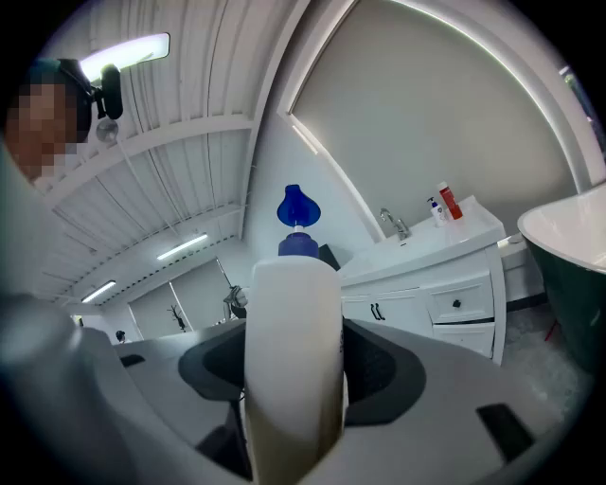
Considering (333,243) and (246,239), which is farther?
(246,239)

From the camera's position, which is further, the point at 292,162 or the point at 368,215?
the point at 292,162

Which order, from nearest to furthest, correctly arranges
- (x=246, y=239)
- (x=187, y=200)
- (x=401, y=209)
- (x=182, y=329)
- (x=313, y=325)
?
(x=313, y=325) → (x=401, y=209) → (x=187, y=200) → (x=182, y=329) → (x=246, y=239)

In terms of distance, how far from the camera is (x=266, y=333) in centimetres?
7.6

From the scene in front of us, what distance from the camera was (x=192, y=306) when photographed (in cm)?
342.4

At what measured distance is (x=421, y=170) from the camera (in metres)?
0.759

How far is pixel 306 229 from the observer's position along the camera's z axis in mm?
1793

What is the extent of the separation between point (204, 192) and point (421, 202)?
308.5 cm

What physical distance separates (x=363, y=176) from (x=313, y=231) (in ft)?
2.682

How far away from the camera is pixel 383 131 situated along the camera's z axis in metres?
0.830

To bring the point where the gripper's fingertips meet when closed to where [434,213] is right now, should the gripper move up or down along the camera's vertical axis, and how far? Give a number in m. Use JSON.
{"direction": "up", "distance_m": 0.239}

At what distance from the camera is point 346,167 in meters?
1.214

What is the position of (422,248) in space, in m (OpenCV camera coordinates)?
(0.525, 0.011, 0.520)

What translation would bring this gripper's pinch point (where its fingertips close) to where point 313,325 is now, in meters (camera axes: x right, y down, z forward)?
(0.014, -0.007, -0.029)

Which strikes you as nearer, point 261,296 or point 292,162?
point 261,296

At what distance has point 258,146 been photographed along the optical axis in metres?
1.912

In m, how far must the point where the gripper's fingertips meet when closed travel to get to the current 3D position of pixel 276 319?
0.032

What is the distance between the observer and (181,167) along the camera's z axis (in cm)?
151.4

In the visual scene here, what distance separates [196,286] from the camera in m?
3.644

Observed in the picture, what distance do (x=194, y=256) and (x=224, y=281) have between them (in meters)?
1.247

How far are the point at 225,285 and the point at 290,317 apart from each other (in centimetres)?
473.0

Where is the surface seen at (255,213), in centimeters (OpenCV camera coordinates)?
(-102.6, -70.6, 298.8)

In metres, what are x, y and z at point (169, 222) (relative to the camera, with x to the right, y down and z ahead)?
(-2.563, -0.463, 2.152)

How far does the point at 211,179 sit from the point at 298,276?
279.5 centimetres

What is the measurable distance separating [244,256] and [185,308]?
7.991 ft

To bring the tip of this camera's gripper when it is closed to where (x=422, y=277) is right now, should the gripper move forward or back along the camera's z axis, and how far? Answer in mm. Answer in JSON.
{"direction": "forward", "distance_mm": 379}

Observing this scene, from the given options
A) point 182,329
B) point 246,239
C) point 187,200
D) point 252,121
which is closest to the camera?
point 252,121
